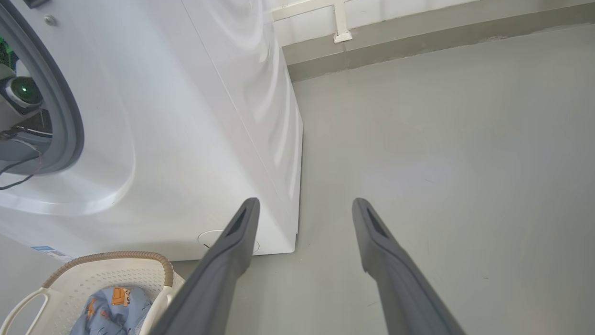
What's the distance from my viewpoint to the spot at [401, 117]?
The distance between the lens and the spot at [401, 117] is 62.1 cm.
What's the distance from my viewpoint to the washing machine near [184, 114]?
The distance between the lens and the washing machine near [184, 114] is 21.0 cm.
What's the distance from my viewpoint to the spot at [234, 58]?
The distance between the lens and the spot at [234, 58] is 27.5 cm.
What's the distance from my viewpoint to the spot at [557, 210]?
The distance between the lens and the spot at [557, 210] is 35.8 cm.
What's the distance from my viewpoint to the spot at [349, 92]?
The distance between the lens and the spot at [349, 92] is 77.8 cm.
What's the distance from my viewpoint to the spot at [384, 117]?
The distance between the lens and the spot at [384, 117] is 63.9 cm.
